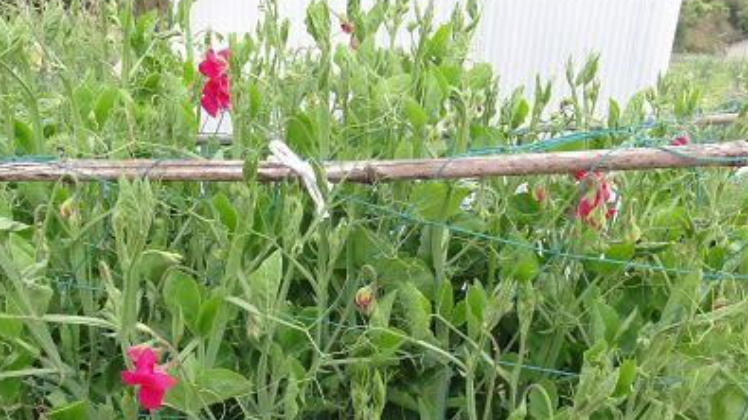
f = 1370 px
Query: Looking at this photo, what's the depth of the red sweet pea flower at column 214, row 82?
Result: I'd say 56.1 inches.
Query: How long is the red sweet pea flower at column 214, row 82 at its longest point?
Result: Roughly 2.6 inches.
